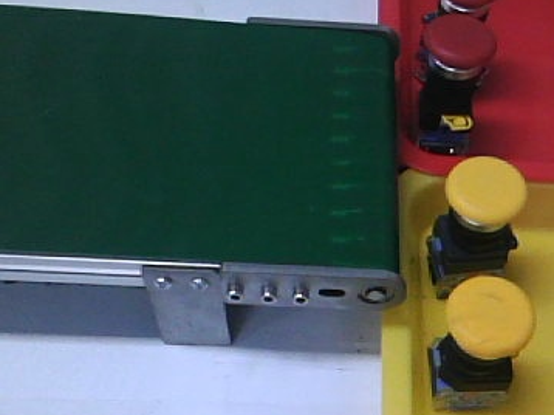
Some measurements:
Would turning the camera to the left make the yellow button near (x=488, y=312) drift toward the edge of the frame?
yes
If this photo were rotated 90 degrees counterclockwise, would the red-capped button near (x=460, y=41) end up nearer the top or bottom?
top
